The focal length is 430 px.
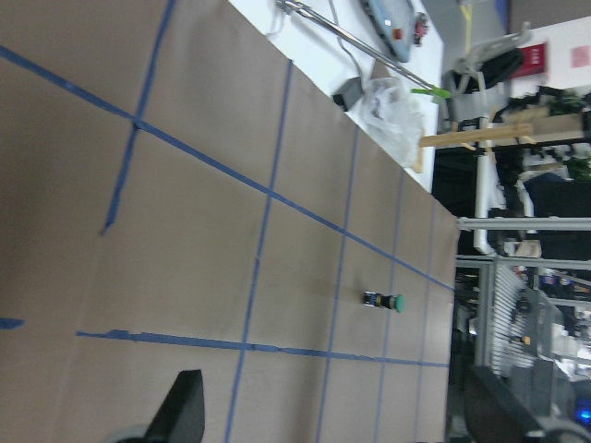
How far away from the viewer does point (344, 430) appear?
34.21 inches

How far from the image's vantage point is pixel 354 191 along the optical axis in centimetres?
91.0

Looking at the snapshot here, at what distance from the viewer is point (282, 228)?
2.345ft

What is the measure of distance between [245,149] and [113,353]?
1.088 feet

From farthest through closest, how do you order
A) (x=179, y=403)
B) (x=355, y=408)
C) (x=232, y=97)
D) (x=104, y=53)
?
(x=355, y=408) → (x=232, y=97) → (x=104, y=53) → (x=179, y=403)

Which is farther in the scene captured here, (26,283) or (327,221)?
(327,221)

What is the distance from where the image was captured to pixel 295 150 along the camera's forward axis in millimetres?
748

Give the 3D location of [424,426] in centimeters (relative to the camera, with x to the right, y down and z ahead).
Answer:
(35.6, 57.4, 120.6)

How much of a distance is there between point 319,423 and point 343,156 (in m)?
0.519

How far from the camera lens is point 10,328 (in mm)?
394

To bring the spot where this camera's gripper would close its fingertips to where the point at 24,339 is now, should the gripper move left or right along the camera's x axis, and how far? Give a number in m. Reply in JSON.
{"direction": "left", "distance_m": 0.271}

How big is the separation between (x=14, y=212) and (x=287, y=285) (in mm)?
426

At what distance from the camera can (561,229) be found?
129.5cm

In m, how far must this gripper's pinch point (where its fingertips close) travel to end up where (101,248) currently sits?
0.380

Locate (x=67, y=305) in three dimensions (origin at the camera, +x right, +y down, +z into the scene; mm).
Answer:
(-234, 84, 435)

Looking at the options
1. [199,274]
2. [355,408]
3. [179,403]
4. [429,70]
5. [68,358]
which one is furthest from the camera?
[429,70]

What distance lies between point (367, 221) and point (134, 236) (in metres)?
0.577

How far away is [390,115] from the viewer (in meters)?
1.116

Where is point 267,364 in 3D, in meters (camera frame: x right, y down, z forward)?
(-0.049, 0.226, 0.686)

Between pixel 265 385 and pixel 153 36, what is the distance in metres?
0.525

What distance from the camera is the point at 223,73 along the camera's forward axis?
1.993 ft

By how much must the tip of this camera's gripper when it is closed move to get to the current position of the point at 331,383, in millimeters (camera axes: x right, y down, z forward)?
(54, 255, 675)

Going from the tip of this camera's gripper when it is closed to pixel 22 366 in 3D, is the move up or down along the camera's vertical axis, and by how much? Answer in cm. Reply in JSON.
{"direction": "down", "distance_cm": 7.8}

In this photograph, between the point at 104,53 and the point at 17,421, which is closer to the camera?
the point at 17,421

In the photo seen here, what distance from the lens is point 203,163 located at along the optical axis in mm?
580

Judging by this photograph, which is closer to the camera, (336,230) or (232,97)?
(232,97)

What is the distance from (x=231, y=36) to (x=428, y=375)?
1050mm
